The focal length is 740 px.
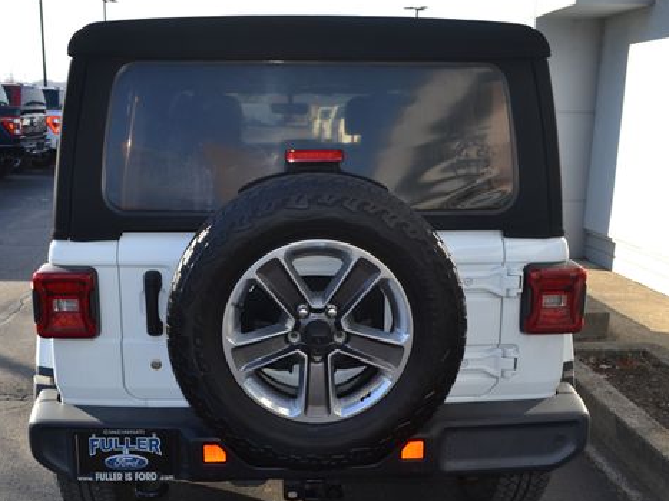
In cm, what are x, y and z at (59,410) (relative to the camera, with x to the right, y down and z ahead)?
(-95, 55, 250)

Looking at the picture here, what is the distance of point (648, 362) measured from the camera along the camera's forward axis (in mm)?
4804

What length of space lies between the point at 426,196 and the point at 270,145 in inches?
22.6

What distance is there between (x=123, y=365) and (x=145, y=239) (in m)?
0.45

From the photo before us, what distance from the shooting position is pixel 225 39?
2480mm

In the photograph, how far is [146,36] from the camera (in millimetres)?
2455

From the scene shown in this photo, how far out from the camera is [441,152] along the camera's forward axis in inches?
104

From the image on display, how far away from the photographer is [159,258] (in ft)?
8.00

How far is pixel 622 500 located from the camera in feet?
11.5

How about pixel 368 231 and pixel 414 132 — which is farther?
pixel 414 132

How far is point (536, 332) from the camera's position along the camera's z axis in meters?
2.59

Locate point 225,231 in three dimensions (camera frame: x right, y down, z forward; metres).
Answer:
(-0.32, -0.06, 2.14)

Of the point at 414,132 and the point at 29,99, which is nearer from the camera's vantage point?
the point at 414,132

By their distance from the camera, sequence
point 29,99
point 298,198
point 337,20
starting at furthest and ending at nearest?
point 29,99
point 337,20
point 298,198

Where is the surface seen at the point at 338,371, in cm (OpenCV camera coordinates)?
(1, 41, 248)

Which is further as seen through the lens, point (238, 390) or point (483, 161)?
point (483, 161)

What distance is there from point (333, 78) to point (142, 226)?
83 centimetres

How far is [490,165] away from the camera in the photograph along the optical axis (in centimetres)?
265

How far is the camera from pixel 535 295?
8.35 feet

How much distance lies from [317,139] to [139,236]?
2.28 ft

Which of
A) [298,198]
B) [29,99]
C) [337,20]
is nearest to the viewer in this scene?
[298,198]

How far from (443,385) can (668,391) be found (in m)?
2.67

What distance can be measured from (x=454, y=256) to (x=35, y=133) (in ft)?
51.7
